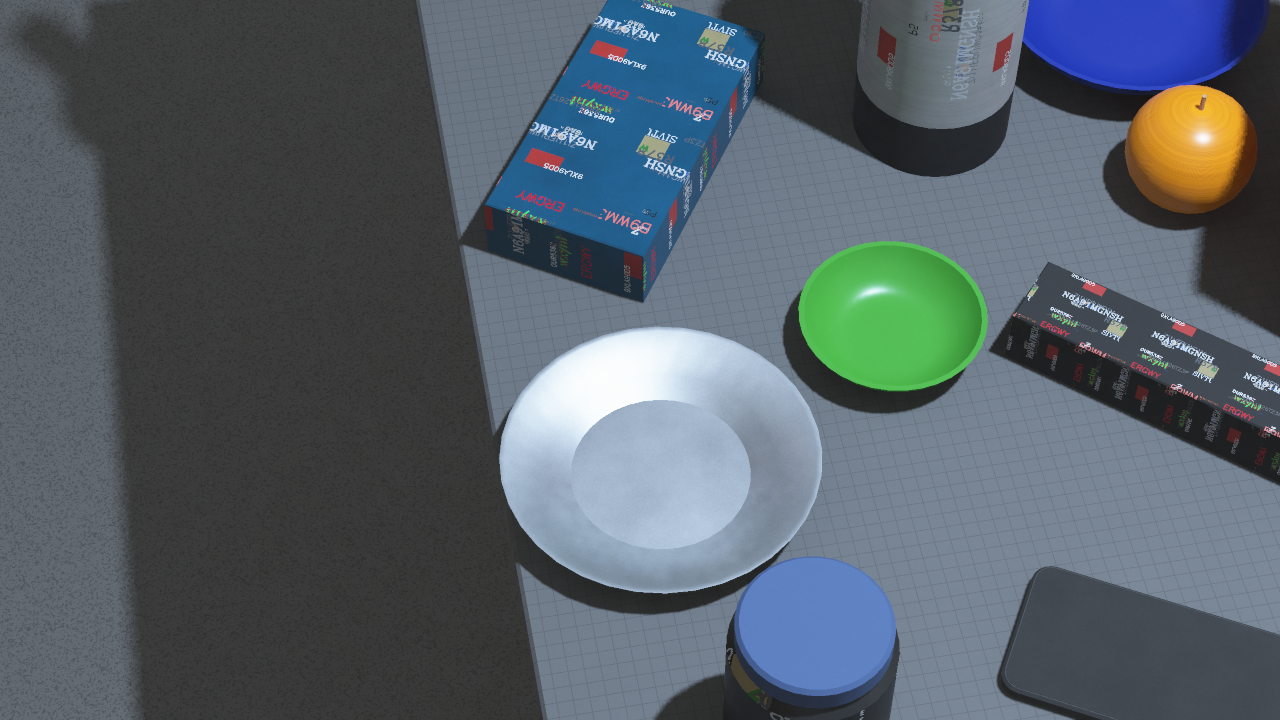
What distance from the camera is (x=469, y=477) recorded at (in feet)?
7.08

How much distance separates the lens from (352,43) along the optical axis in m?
2.46

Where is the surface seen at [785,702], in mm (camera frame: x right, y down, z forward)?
(64, 150, 1112)

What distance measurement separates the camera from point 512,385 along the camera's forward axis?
1.33 metres

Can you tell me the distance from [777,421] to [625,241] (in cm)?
12.7

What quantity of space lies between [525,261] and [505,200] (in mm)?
41

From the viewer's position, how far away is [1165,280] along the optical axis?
137.4 cm

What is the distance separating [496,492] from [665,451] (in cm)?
85.8

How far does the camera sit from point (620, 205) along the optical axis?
4.440ft

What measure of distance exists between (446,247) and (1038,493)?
109.6 cm

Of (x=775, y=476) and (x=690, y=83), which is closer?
(x=775, y=476)

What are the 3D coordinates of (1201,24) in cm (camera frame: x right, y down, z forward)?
(32.6, -19.5, 148.0)

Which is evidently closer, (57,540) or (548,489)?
(548,489)

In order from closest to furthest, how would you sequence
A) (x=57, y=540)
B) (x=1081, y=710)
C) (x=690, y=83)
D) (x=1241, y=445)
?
(x=1081, y=710) < (x=1241, y=445) < (x=690, y=83) < (x=57, y=540)

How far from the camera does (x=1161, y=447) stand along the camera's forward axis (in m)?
1.31

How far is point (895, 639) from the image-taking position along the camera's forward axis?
113.7cm

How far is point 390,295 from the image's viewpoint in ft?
7.46
